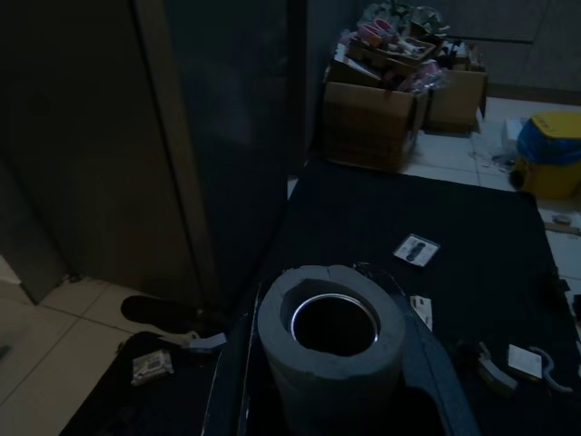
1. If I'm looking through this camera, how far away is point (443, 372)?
The depth is 6.7 cm.
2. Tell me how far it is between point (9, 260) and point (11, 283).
10.0 cm
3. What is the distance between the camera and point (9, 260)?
Somewhere near 97.0 cm.
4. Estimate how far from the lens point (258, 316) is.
I'd say 6.9 cm.
